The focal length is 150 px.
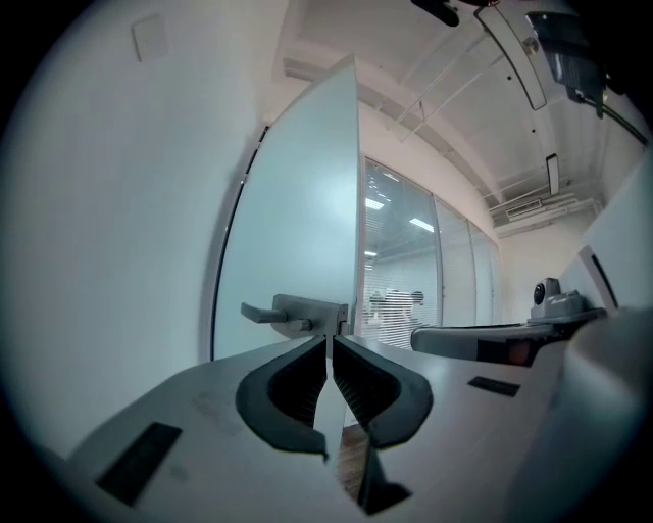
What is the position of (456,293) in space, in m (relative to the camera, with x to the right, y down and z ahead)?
(1.530, 0.397, 1.518)

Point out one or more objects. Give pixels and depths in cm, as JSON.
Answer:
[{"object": "handle", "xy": [291, 312], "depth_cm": 23.5}]

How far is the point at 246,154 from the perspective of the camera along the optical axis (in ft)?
2.857

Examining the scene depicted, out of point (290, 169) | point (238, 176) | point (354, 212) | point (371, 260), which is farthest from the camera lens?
point (371, 260)

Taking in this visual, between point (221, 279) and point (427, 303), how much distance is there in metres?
1.668

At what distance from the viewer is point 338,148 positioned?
274mm

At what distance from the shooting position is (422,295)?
1.308 meters

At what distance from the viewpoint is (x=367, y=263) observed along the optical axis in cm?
112.5

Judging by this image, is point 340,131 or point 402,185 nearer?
point 340,131

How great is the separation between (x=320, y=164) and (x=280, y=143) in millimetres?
494

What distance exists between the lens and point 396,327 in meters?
1.148

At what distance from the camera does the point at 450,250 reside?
1581 mm

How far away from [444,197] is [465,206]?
0.778 meters

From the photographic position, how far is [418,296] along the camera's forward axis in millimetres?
1286

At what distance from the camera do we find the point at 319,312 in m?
0.200

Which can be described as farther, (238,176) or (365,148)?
(365,148)

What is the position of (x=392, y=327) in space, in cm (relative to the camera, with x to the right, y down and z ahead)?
(50.9, 53.7, 113.2)

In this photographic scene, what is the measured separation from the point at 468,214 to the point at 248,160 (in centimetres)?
315.3
